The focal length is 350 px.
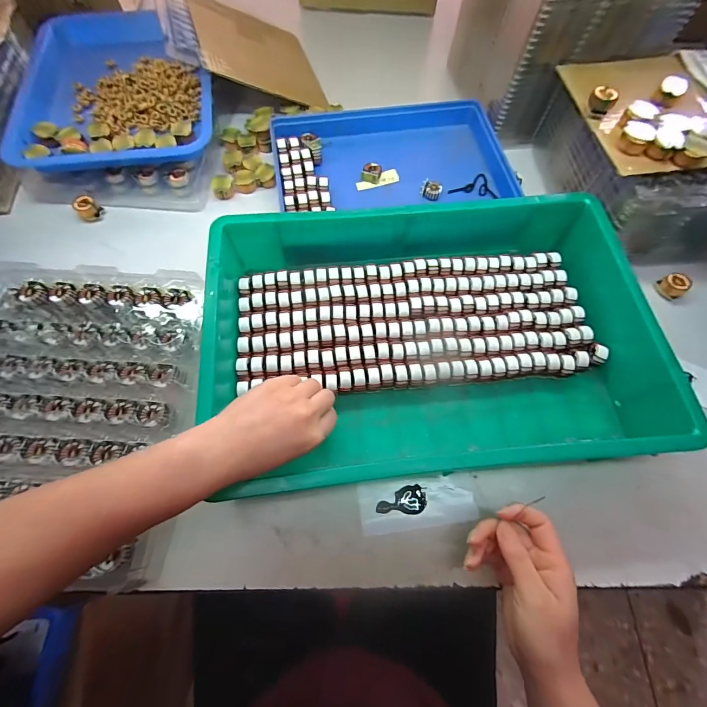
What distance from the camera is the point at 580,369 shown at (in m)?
0.380

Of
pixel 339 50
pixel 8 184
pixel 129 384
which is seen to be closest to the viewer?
pixel 129 384

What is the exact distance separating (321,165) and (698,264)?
1.757ft

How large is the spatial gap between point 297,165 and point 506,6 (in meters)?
0.343

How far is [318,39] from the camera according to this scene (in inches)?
27.66

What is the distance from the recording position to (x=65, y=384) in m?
0.355

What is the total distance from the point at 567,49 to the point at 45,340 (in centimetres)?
70.8

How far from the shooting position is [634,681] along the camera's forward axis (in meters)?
0.859

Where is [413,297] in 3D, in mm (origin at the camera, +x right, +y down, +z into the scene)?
(70, -65, 406)

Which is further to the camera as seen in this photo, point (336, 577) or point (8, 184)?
point (8, 184)

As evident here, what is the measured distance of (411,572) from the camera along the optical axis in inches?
12.71

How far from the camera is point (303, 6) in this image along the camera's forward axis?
0.674 metres

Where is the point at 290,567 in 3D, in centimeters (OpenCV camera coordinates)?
(-5.8, 19.8, 32.3)

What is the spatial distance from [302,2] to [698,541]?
1014mm

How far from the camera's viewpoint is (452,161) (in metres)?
0.527

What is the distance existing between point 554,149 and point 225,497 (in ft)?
2.003

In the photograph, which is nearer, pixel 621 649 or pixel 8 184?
pixel 8 184

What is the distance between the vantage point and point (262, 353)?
37.8 cm

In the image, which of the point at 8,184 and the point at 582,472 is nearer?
the point at 582,472

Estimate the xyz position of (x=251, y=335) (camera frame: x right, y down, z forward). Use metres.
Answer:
(-0.112, -0.020, 0.383)

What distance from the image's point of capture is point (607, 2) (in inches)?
15.66

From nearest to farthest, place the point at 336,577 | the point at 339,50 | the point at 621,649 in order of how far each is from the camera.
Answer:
1. the point at 336,577
2. the point at 339,50
3. the point at 621,649

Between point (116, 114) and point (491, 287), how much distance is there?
1.909 feet
